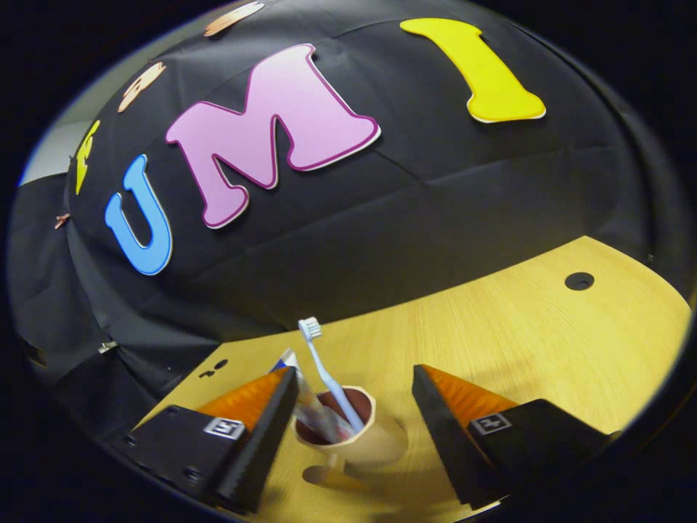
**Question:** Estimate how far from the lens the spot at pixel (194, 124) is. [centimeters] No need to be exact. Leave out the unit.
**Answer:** 30

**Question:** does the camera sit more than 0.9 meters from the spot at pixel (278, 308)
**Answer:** Nope

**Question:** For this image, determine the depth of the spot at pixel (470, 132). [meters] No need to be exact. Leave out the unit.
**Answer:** 0.27

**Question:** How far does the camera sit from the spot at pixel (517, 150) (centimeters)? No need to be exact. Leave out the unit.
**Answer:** 26

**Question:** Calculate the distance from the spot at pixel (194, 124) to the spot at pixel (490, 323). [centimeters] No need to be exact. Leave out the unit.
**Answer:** 63

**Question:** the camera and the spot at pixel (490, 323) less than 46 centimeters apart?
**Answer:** Yep

